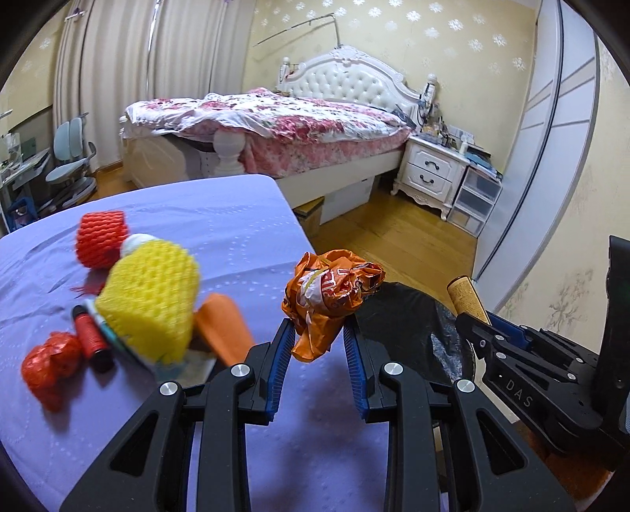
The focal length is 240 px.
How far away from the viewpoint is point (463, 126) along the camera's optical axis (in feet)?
5.346

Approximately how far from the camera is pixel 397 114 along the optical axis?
5.624 feet

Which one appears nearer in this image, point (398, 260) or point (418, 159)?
point (398, 260)

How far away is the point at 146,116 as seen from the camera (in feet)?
2.770

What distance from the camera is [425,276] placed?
48.17 inches

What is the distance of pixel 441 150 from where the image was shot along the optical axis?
1526 mm

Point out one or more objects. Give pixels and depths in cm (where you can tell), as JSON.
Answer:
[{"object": "purple table", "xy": [221, 236], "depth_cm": 25.7}, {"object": "red tube", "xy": [91, 339]}, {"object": "red foam net", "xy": [101, 238]}, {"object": "crumpled orange snack wrapper", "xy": [331, 294], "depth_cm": 9.9}, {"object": "yellow foam net", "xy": [152, 299]}, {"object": "red crumpled bag", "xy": [49, 364]}]

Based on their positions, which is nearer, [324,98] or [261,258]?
[261,258]

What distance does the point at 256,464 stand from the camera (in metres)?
0.104

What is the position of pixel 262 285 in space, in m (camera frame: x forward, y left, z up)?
(0.212, 0.049, -0.019)

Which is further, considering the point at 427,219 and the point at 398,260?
the point at 427,219

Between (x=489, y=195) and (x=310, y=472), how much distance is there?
2083 millimetres

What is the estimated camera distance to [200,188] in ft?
1.134

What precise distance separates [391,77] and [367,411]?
2.576m

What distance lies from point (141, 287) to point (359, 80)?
2.647 metres

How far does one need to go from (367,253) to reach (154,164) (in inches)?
51.64

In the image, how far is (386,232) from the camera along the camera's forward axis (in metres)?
1.485

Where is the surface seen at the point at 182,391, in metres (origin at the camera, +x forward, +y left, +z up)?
(0.064, 0.045, -0.042)
